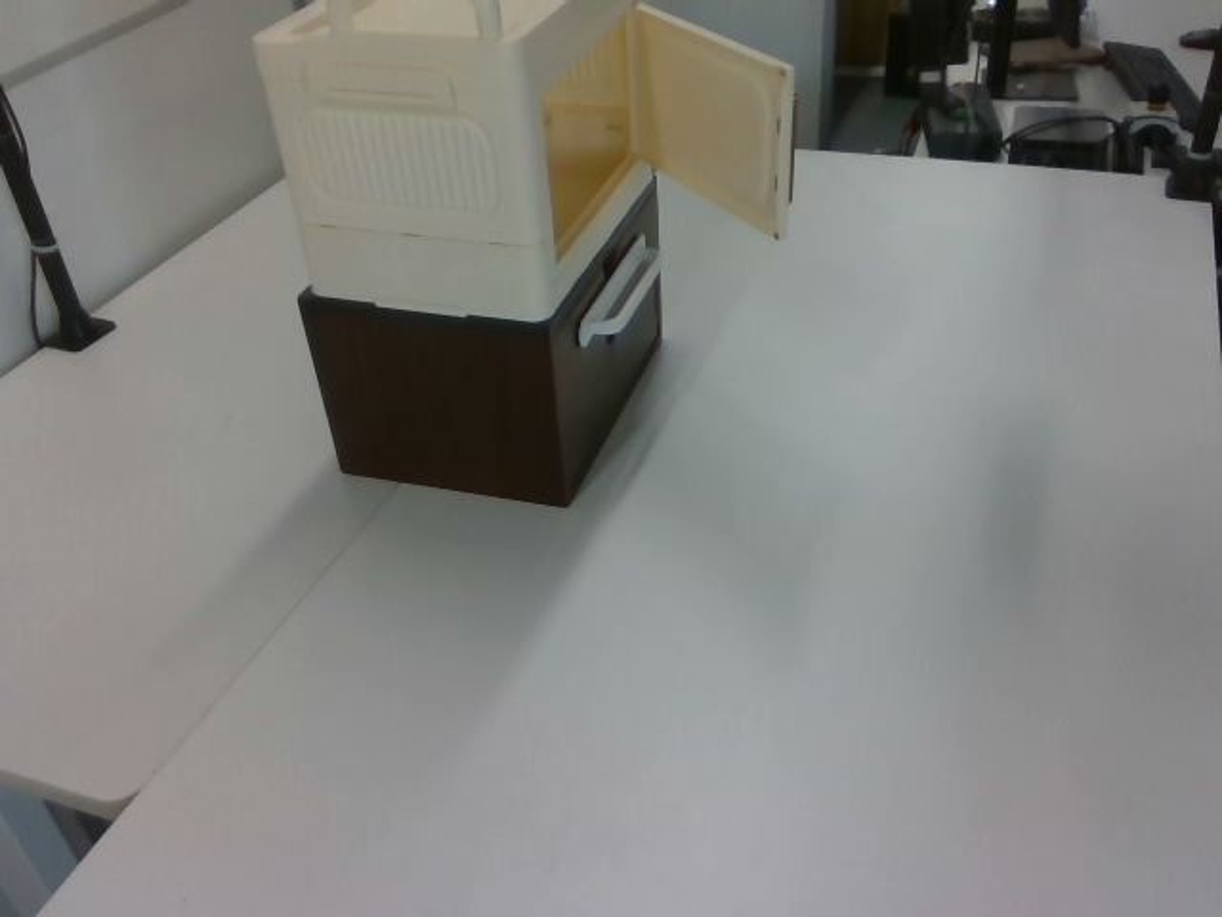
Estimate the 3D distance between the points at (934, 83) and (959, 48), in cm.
10.1
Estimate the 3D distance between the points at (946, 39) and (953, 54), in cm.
10.3
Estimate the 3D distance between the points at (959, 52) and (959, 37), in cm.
1.5
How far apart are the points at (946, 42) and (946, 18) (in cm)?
2.4
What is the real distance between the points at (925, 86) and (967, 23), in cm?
10.3
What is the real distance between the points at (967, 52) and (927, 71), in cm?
10.5
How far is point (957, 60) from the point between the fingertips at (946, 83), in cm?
4.4
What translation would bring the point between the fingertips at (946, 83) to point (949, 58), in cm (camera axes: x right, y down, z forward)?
1.2, -3.2, 2.8
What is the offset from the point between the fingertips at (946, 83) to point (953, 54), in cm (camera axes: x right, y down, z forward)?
1.4, -3.5, 2.4
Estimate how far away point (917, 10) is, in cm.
96.4
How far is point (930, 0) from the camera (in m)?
0.957
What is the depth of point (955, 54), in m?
1.088
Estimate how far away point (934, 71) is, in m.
1.004
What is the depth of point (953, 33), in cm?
99.3
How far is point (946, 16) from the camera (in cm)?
99.6
